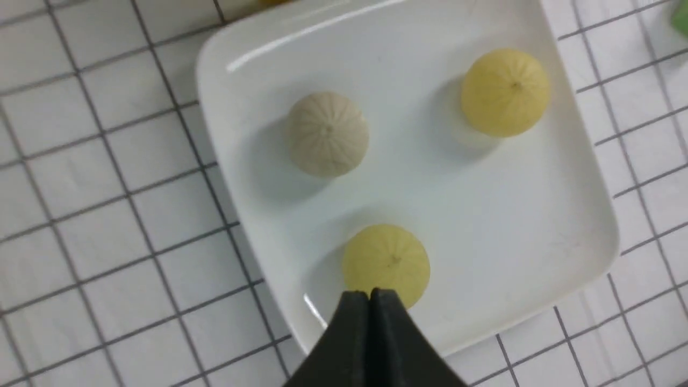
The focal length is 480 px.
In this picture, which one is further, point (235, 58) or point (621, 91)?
point (621, 91)

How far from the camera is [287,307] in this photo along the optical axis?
12.39 inches

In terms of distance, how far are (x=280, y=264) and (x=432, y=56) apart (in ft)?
0.582

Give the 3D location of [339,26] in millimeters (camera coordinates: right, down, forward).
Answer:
(-5, -116, 325)

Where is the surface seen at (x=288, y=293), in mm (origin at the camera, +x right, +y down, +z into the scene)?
(-38, 61, 316)

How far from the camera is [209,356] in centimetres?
31.2

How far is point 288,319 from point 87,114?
183 mm

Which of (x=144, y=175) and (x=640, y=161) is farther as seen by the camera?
(x=640, y=161)

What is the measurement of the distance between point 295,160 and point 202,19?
4.53 inches

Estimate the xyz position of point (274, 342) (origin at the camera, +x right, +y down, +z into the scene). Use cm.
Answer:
(-4.7, 9.4, 31.9)

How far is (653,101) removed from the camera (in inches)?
14.70

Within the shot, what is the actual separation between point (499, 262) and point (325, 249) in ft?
0.398

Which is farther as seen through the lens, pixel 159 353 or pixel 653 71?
pixel 653 71

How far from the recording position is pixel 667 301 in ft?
1.180

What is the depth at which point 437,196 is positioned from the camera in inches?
13.18

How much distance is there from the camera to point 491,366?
0.335 meters

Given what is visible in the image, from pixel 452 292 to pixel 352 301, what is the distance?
23.9 centimetres

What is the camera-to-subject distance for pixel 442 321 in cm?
32.9

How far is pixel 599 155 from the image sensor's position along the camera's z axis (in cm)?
36.4

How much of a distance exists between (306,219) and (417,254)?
7.7 cm

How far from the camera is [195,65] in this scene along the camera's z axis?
32.2 cm
